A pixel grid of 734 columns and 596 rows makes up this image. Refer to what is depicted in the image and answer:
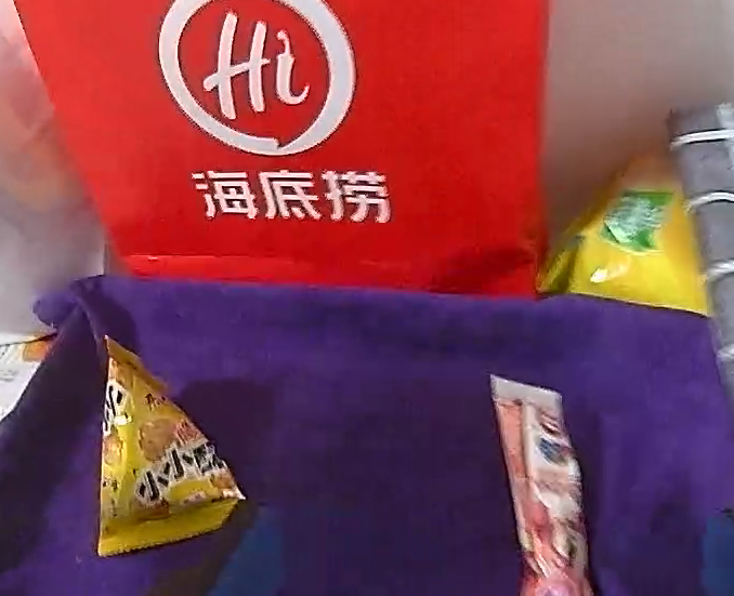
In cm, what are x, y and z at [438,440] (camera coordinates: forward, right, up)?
(28.7, 3.1, -6.2)

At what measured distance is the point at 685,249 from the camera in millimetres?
289

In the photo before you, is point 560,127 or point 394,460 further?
point 560,127

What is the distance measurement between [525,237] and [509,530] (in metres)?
0.127

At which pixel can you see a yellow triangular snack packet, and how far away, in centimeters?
(158, 466), 26.6 centimeters

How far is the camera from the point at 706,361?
0.256 meters

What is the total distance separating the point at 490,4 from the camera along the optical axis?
0.705 ft

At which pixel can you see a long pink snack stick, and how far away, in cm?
(553, 553), 21.7 cm

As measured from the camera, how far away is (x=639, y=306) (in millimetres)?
284

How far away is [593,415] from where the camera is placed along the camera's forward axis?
27.5cm

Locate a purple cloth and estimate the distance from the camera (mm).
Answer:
(375, 466), 285 mm

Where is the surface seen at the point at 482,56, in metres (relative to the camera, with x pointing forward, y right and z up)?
(0.230, 0.039, 0.088)

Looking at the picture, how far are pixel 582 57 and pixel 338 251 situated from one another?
0.163m

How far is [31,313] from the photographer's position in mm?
365

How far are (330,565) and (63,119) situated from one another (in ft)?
0.774

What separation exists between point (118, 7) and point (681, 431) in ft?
0.941

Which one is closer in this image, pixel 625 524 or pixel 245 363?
pixel 625 524

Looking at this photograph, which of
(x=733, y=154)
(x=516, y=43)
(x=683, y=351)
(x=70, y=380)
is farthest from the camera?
(x=70, y=380)

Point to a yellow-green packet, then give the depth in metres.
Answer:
[634,250], 0.297 metres

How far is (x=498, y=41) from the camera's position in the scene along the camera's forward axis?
224 mm

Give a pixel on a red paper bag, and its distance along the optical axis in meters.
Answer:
(288, 34), 0.236 meters

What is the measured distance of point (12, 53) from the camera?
320 mm
